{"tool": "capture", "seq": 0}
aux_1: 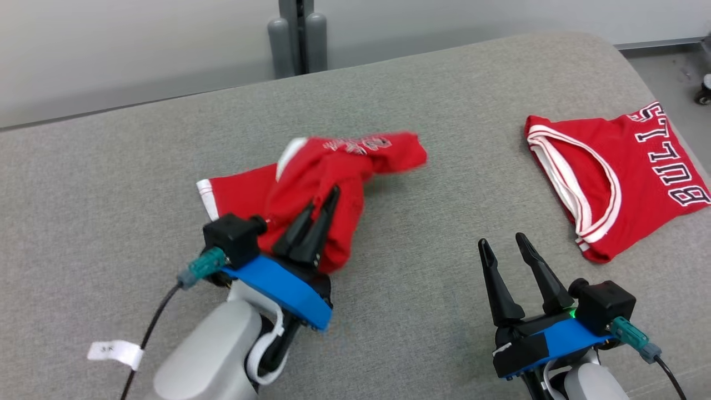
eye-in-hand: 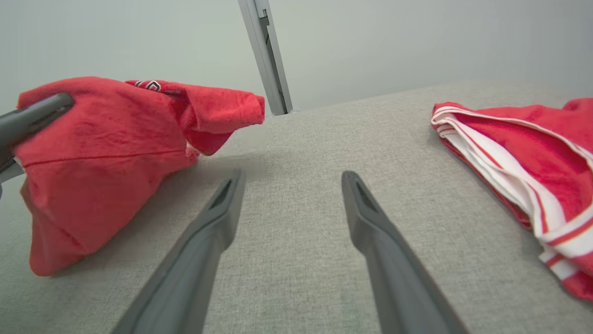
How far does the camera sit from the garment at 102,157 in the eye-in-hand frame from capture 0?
Roughly 16.7 centimetres from the viewpoint.

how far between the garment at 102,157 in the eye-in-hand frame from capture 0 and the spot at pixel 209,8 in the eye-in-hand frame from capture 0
The distance is about 54.6 centimetres.

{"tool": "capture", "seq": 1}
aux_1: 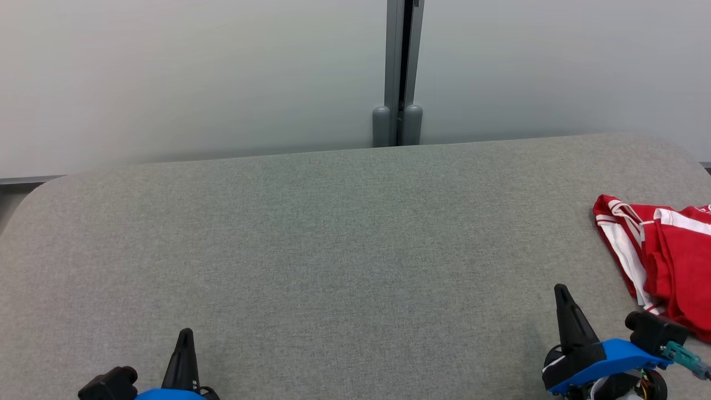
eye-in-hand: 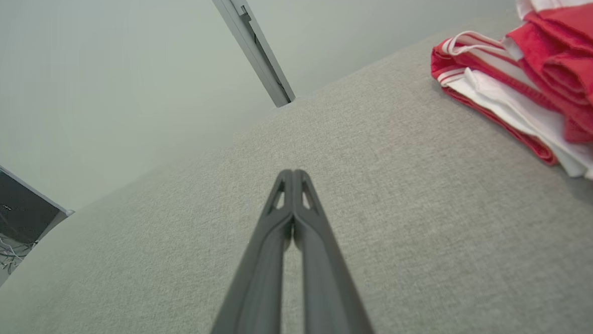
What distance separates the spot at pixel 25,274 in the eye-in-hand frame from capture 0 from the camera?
It's 21.7 centimetres away.

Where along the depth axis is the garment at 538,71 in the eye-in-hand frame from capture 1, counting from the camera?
The depth is 14.0 centimetres.

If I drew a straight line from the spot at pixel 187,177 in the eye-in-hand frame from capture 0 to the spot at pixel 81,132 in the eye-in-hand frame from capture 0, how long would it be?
About 13.8 centimetres, straight-line.

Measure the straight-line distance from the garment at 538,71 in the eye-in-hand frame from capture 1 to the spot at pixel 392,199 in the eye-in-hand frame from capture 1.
About 11.6 centimetres.

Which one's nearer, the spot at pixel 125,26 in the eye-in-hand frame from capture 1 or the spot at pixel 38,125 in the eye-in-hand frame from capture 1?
The spot at pixel 125,26 in the eye-in-hand frame from capture 1, it seems.

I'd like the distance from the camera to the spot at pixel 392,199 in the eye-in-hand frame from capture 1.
17.6 centimetres, roughly.

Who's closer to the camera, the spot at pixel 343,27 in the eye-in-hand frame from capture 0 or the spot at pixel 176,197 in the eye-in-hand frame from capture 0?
I'd say the spot at pixel 176,197 in the eye-in-hand frame from capture 0.

